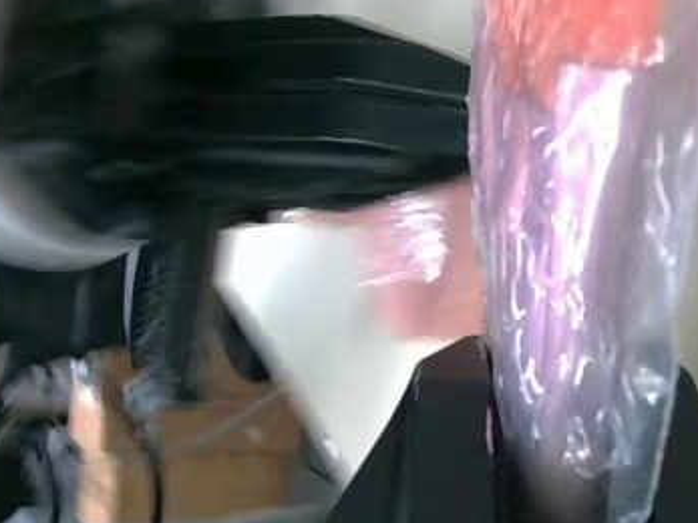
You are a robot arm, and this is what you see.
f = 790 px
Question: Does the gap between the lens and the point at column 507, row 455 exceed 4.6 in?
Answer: No

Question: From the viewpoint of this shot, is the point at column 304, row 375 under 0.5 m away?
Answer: Yes

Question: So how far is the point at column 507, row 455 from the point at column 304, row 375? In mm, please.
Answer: Approx. 199 mm

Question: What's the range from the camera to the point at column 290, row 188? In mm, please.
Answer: Approx. 132 mm

